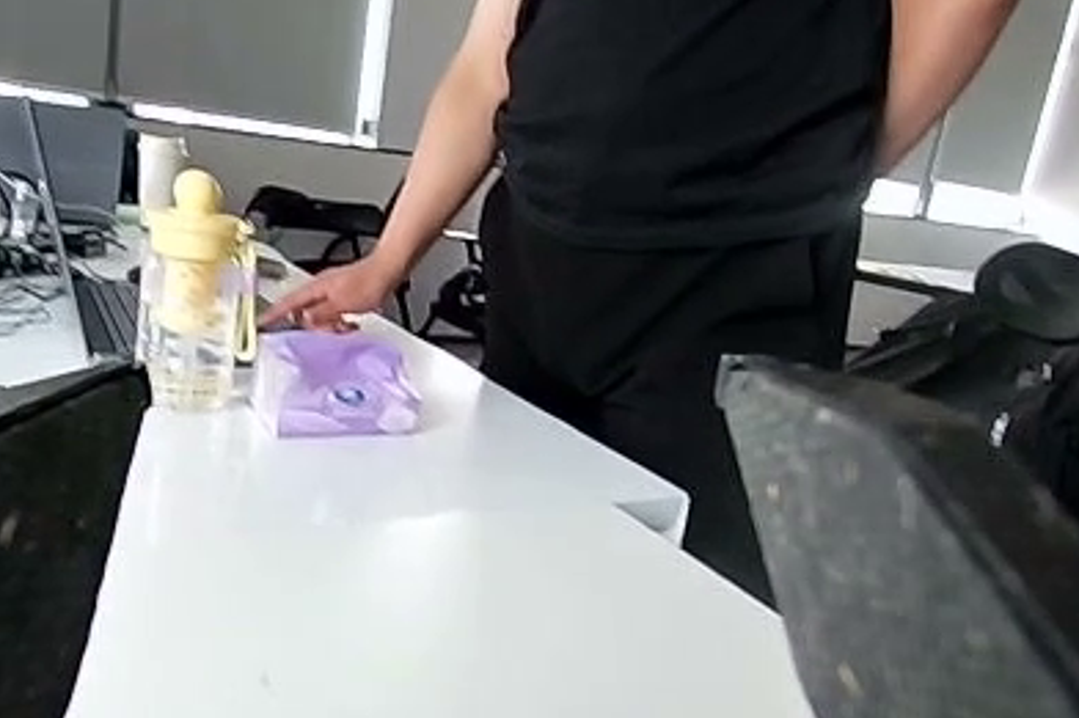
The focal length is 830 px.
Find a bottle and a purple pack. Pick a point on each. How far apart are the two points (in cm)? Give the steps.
Bottle: at (194, 328), depth ≈ 64.4 cm
Purple pack: at (323, 383), depth ≈ 64.2 cm
Gap in the image plane ≈ 10.8 cm
Depth gap = 64.4 − 64.2 = 0.2 cm
Straight-line distance = √(gap in the image plane² + depth gap²) = √(10.8² + 0.2²) = 10.8 cm
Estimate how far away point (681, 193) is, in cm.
70.3
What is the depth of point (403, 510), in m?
0.537
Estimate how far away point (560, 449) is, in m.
0.697
